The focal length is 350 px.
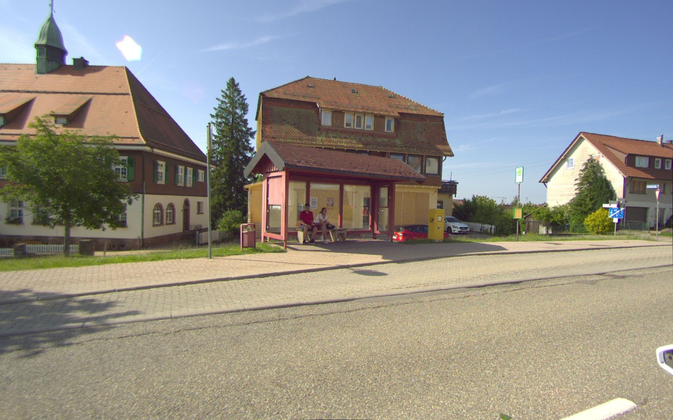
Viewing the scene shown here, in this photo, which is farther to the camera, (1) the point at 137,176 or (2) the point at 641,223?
(2) the point at 641,223

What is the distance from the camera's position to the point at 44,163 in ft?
70.3

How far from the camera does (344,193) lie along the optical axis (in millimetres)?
27418

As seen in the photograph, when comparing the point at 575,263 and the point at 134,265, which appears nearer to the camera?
the point at 134,265

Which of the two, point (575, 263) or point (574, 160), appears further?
point (574, 160)

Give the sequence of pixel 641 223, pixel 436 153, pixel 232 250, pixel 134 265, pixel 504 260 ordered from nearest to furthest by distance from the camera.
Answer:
pixel 134 265 < pixel 232 250 < pixel 504 260 < pixel 436 153 < pixel 641 223

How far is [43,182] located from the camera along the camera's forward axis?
19.0m

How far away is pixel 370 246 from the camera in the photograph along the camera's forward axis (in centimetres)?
1139

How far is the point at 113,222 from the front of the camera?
78.7 feet

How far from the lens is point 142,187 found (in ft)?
91.2

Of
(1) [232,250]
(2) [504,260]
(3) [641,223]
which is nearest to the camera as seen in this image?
(1) [232,250]

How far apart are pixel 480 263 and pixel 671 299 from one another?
4001mm

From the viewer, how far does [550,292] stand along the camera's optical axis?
6653 mm

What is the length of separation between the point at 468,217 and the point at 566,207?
1587 centimetres

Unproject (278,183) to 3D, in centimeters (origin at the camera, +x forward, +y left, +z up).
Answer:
(1070, 188, 86)

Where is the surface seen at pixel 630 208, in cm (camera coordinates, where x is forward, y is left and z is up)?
(3886, -3282, 43)

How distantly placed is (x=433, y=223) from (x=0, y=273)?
495 inches

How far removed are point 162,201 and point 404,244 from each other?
2638cm

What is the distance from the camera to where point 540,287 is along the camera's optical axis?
702cm

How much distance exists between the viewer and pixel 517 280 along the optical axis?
311 inches

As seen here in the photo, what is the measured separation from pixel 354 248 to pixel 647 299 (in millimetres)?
6874

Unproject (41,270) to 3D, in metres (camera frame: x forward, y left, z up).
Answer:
(6.76, 5.83, -1.09)

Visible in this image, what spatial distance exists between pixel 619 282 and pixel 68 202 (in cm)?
2544
